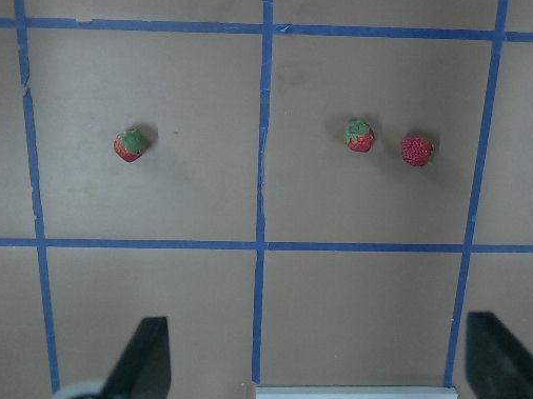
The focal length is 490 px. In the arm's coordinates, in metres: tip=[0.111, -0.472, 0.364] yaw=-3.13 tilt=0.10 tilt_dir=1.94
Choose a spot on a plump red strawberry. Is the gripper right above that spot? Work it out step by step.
Plump red strawberry: at (417, 148)
Spot straight below the gripper: (279, 137)
Error right in the image: about 0.141 m
Error up in the image: about -0.013 m
Image right, in the arm's axes = (cos(yaw), sin(yaw)) = (cos(-3.13), sin(-3.13)) = (-1.000, -0.012)
Image up, in the arm's axes = (-sin(yaw), cos(yaw)) = (0.012, -1.000)
Move = error right * image right + error up * image up = 0.141 * (-1.000, -0.012) + (-0.013) * (0.012, -1.000) = (-0.141, 0.011) m
New position = tip + move = (0.111, -0.472) + (-0.141, 0.011) = (-0.030, -0.461) m
Length of the move = sqrt((-0.141)^2 + 0.011^2) = 0.141 m
Lined up (within 0.02 m)? 0.141 >= 0.02, so no
